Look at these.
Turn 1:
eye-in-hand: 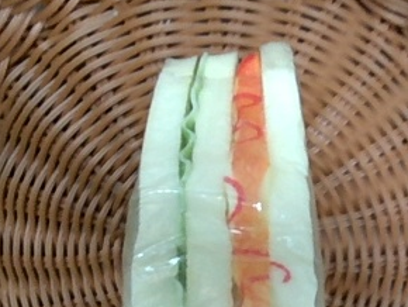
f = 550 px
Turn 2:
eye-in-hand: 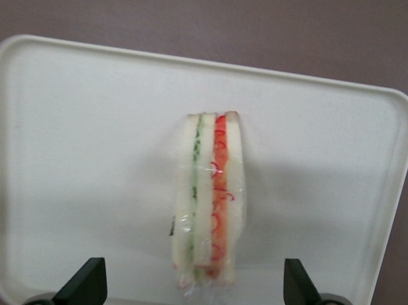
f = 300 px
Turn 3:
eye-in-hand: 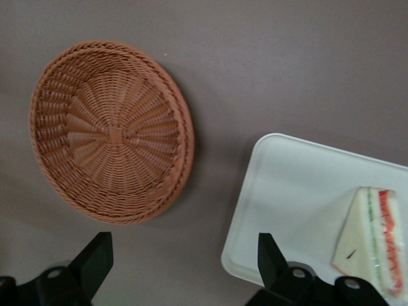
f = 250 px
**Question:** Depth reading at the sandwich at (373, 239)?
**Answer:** 13.2 in or so.

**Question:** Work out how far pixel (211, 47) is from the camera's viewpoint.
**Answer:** Maybe 14.9 in.

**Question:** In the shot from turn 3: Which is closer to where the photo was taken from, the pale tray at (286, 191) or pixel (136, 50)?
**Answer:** Pretty sure it's pixel (136, 50).

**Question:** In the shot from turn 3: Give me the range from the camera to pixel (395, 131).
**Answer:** Depth: 13.7 in.

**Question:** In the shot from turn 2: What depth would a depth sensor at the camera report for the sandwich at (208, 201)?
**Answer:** About 8.6 in from the camera.

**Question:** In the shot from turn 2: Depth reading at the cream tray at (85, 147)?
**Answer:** Close to 11.4 in.

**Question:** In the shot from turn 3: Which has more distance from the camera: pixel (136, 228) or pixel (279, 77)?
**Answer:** The farther one is pixel (136, 228).

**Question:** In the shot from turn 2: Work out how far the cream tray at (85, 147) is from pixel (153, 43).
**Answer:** I get 4.5 in.

